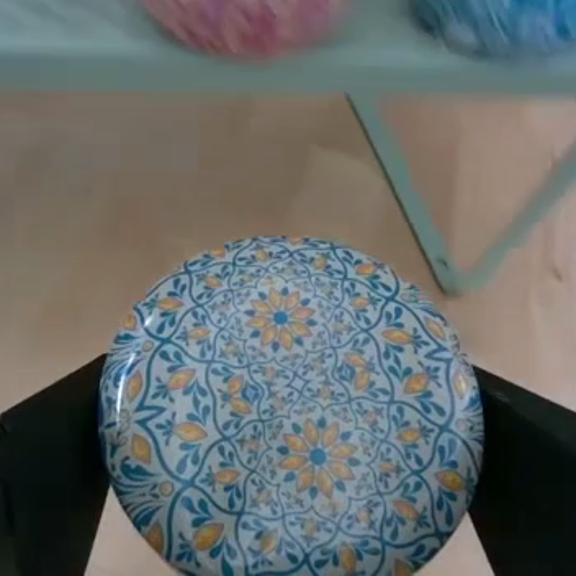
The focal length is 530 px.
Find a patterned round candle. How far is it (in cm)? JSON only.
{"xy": [229, 20], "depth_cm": 12.8}
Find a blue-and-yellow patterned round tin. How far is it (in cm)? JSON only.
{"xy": [292, 406], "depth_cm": 8.4}
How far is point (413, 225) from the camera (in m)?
0.309
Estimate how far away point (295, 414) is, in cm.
8.4
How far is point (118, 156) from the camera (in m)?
0.311
